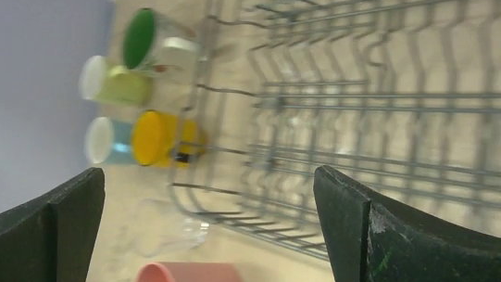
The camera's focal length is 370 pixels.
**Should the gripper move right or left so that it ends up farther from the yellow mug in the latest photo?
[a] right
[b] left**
a

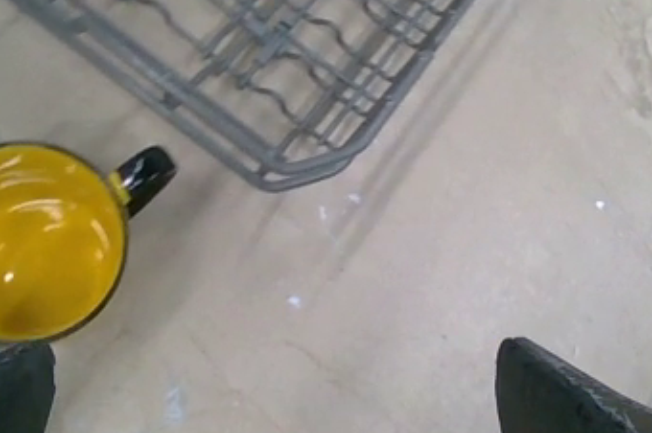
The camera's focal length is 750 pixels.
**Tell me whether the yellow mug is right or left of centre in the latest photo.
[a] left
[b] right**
a

